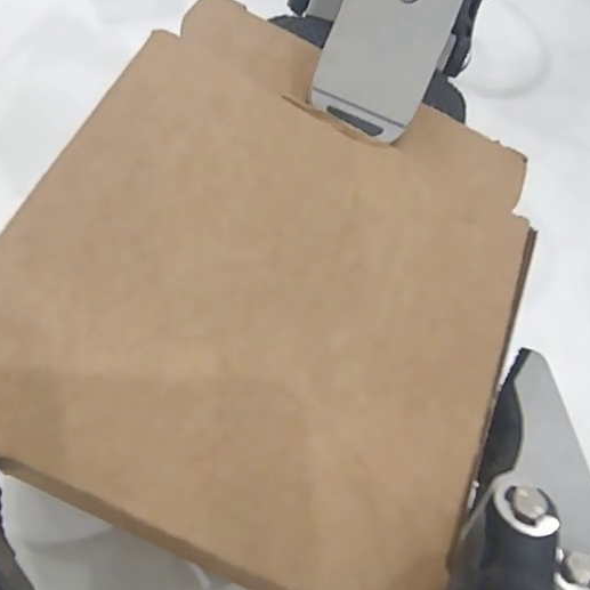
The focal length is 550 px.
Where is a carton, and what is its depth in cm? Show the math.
Pixel: (233, 357)
Opposite edges: (33, 189), (484, 429)
Apparent size = sqrt((484 - 33)^2 + (429 - 189)^2) = 511 px
Real size: about 9.7 cm
Depth = focal length * real size / apparent size = 550 * 9.7 / 511 = 10.4 cm
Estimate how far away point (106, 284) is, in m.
0.10
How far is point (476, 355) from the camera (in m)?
0.11
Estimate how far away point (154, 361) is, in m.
0.10
